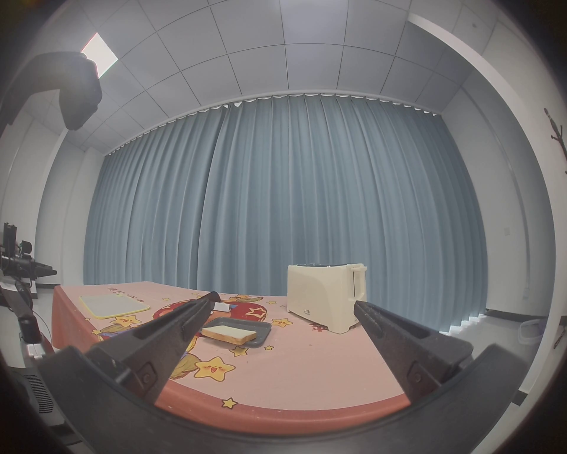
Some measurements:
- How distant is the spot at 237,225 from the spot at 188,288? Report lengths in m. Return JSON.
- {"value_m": 0.720}
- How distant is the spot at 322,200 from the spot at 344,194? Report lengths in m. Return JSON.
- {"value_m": 0.208}
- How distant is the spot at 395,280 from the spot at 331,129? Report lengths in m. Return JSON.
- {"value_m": 1.568}
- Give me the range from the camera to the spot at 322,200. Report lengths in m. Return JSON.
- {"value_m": 1.258}
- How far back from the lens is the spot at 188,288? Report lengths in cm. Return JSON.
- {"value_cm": 117.3}
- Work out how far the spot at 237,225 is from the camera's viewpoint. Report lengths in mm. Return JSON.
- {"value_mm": 1312}
